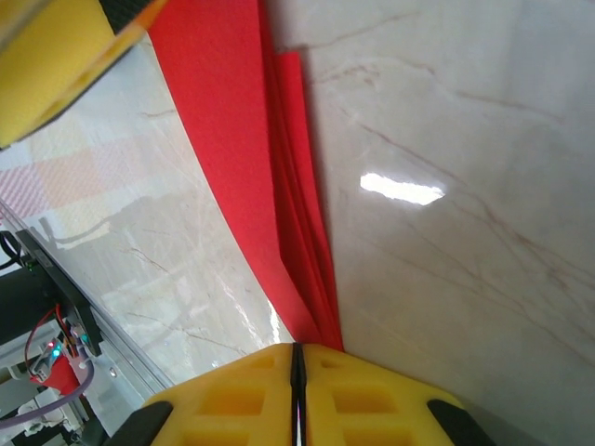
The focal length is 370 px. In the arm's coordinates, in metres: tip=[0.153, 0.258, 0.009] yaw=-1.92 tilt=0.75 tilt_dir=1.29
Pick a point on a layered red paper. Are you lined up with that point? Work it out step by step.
Layered red paper: pixel (236, 92)
Where the gripper would land if lowered straight down: (308, 353)
Offset right in the image ≈ -0.014 m
Offset up in the image ≈ 0.064 m
Image right, in the arm's axes = (cos(yaw), sin(yaw)) = (cos(-1.92), sin(-1.92)) = (-0.342, -0.940)
Image up, in the arm's axes = (-sin(yaw), cos(yaw)) = (0.940, -0.342)
Move = offset right × image right + offset up × image up = -0.014 × (-0.342, -0.940) + 0.064 × (0.940, -0.342) = (0.065, -0.009) m
New position = tip + move = (0.153, 0.258) + (0.065, -0.009) = (0.218, 0.249) m
Length of the move = √(0.065² + (-0.009)²) = 0.066 m
Lined up (within 0.02 m)? 0.066 ≥ 0.02, so no
